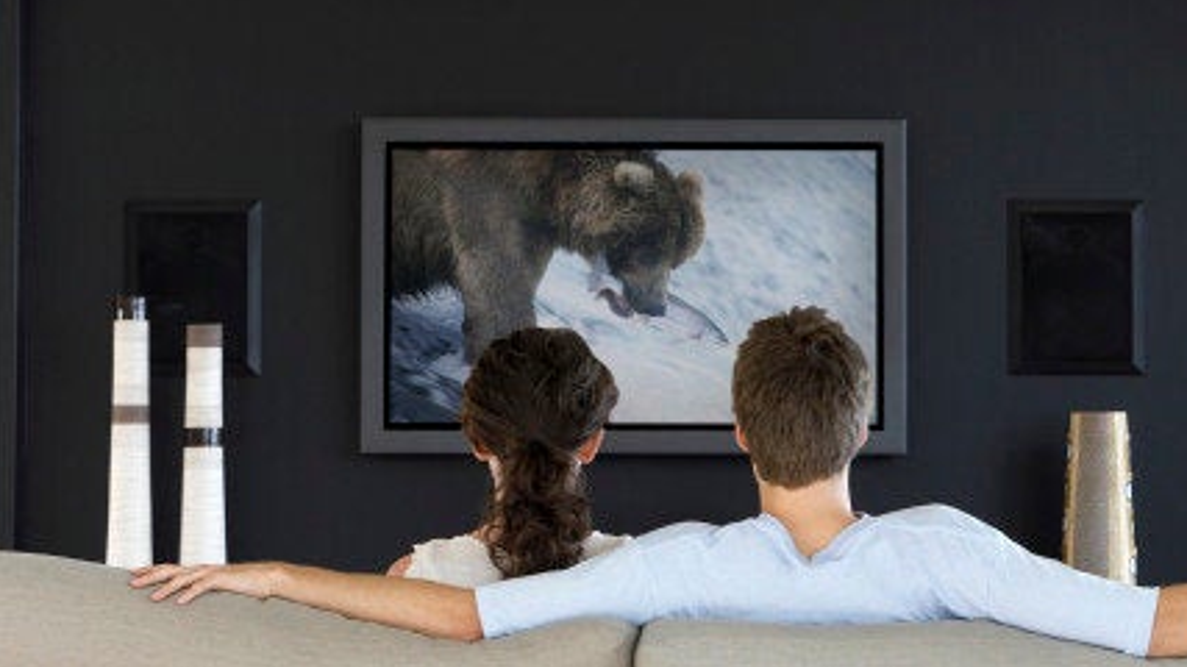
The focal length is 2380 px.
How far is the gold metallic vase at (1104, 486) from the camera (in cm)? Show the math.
Endpoints: (1099, 411), (1099, 576)
Physical span ≈ 35.6 cm
Span in the image = 576 - 411 = 165 px
Distance = focal length * physical span / span in the image = 2380 * 35.6 / 165 = 513.5 cm
